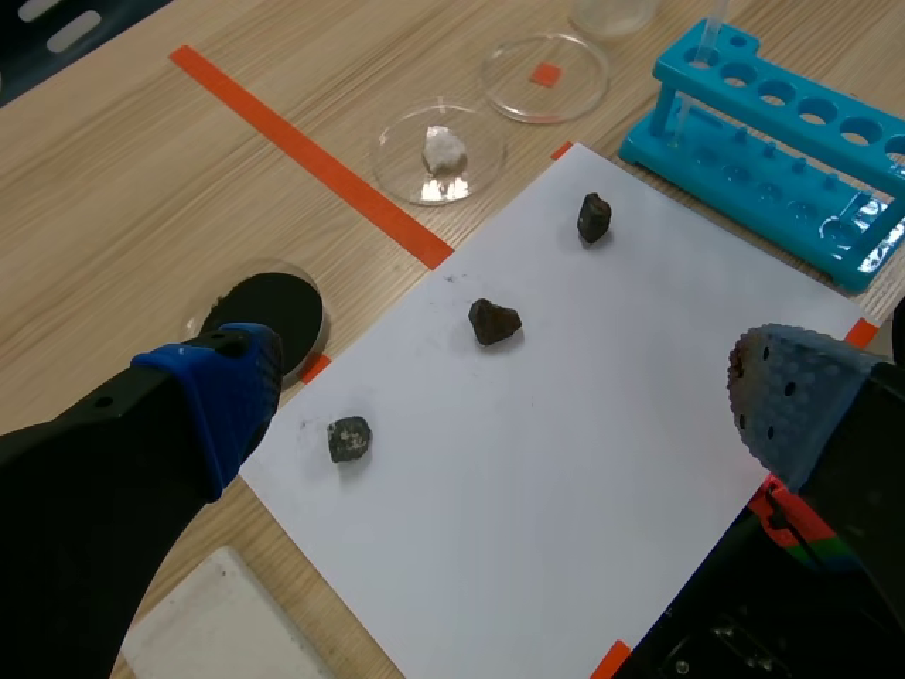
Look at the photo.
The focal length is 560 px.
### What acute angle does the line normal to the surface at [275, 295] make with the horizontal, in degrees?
88

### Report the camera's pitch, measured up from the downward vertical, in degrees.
28

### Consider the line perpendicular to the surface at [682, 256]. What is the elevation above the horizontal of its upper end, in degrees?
89

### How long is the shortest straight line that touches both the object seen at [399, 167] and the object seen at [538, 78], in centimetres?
1.2

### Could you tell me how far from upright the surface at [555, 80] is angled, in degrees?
90

